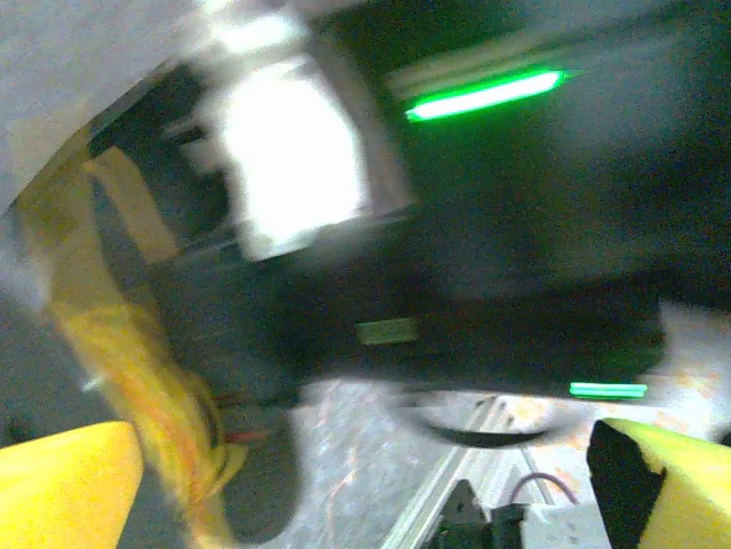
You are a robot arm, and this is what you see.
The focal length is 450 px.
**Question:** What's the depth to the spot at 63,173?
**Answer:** around 0.303m

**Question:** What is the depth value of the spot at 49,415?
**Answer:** around 0.291m

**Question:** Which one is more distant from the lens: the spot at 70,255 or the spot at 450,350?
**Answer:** the spot at 70,255

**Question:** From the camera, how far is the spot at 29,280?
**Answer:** around 0.308m

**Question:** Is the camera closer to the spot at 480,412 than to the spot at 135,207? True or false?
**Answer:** false

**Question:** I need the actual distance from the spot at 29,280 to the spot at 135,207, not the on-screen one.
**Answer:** around 0.105m

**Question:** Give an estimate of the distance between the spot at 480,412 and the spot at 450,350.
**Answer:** around 0.647m

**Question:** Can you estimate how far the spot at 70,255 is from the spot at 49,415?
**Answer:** around 0.116m

